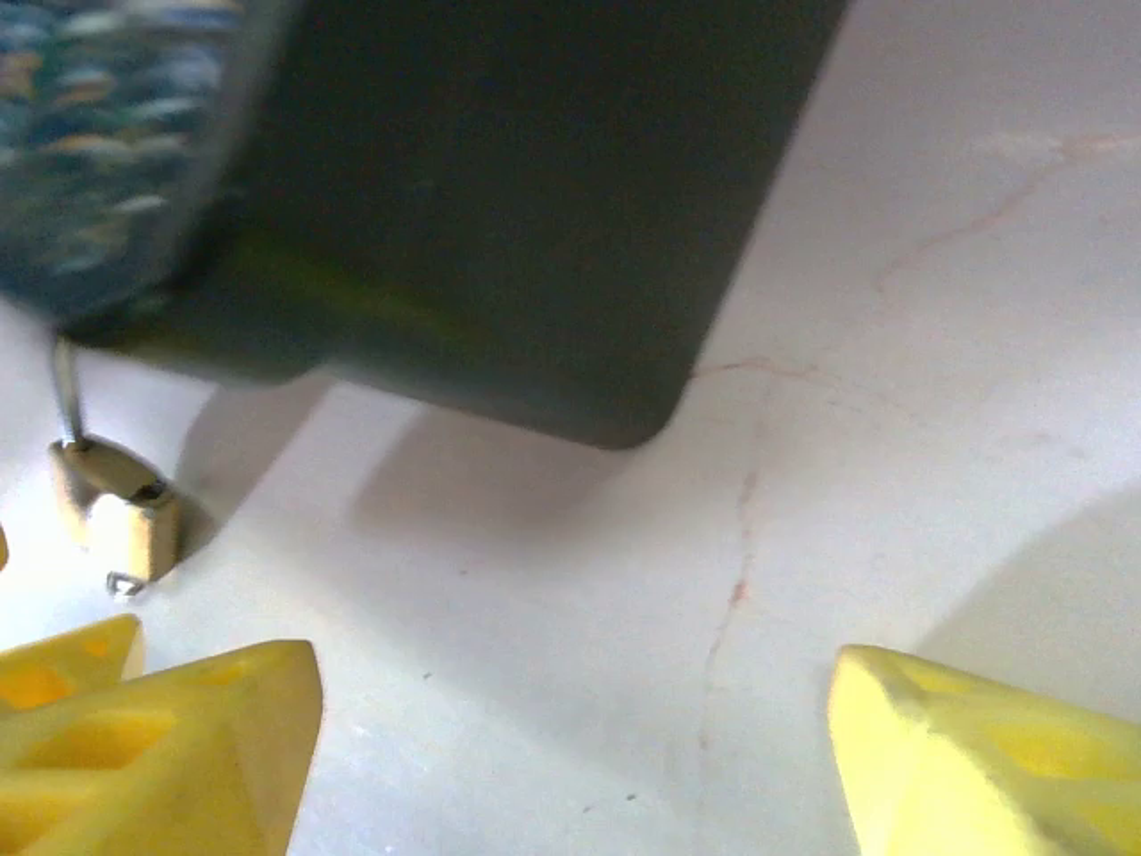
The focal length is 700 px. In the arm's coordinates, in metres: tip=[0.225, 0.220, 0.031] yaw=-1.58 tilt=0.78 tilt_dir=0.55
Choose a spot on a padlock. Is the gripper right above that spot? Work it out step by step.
Padlock: at (116, 503)
Where the gripper would land: (635, 658)
Error right in the image ≈ -0.117 m
Error up in the image ≈ 0.027 m
Image right, in the arm's axes = (cos(yaw), sin(yaw)) = (cos(-1.58), sin(-1.58)) = (-0.009, -1.000)
Image up, in the arm's axes = (-sin(yaw), cos(yaw)) = (1.000, -0.009)
Move = error right × image right + error up × image up = -0.117 × (-0.009, -1.000) + 0.027 × (1.000, -0.009) = (0.028, 0.117) m
New position = tip + move = (0.225, 0.220) + (0.028, 0.117) = (0.253, 0.337) m
Length of the move = √(0.028² + 0.117²) = 0.120 m
Lined up (within 0.02 m)? 0.120 ≥ 0.02, so no
